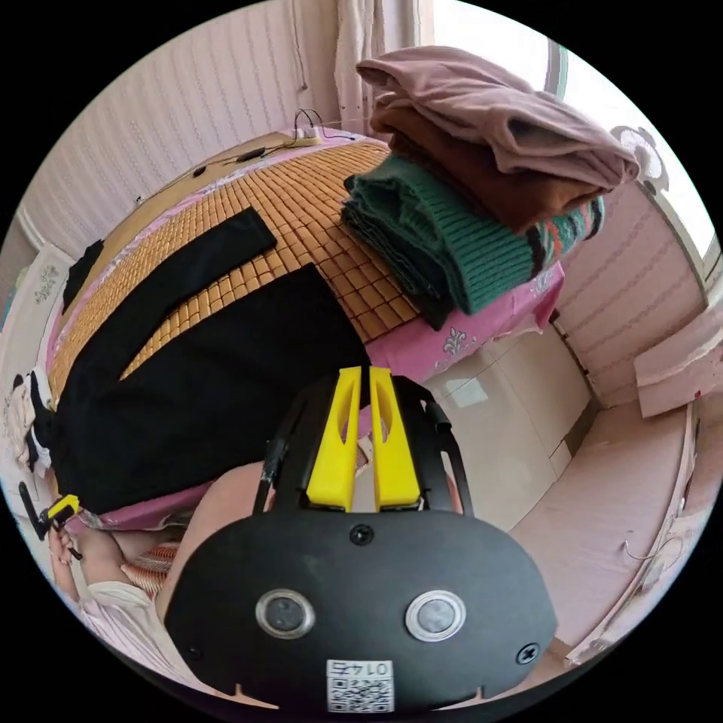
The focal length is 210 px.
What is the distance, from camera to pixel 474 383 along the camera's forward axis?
2.571 feet

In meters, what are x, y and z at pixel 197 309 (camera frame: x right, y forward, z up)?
(-0.283, 0.287, 0.100)

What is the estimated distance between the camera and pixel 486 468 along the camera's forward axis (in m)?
0.681

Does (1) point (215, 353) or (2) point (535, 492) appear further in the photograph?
(2) point (535, 492)

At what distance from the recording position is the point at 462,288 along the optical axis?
20.4 cm

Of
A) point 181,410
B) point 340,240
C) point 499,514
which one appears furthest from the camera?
point 499,514

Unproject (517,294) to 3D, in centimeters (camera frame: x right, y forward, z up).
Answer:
(27.2, 30.7, 13.2)

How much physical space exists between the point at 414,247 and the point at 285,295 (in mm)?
186

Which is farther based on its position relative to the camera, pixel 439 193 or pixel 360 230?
pixel 360 230

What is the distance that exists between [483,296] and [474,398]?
674 millimetres

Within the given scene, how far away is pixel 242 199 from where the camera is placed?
41.8 centimetres

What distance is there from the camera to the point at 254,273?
306mm

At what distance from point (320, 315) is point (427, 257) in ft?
0.494

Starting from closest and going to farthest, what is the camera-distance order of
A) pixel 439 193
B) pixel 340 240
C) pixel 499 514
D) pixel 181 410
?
pixel 439 193 < pixel 181 410 < pixel 340 240 < pixel 499 514

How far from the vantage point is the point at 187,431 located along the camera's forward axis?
21.9 cm

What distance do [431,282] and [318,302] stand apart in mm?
148

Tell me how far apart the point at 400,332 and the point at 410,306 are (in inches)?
1.57

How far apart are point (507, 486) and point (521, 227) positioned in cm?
90.4

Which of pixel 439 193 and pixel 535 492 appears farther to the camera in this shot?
pixel 535 492

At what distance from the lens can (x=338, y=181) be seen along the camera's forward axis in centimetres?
41.6

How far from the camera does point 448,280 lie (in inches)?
8.58

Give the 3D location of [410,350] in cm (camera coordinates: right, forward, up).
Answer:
(6.0, 27.0, 2.3)

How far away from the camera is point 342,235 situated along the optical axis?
0.325 meters
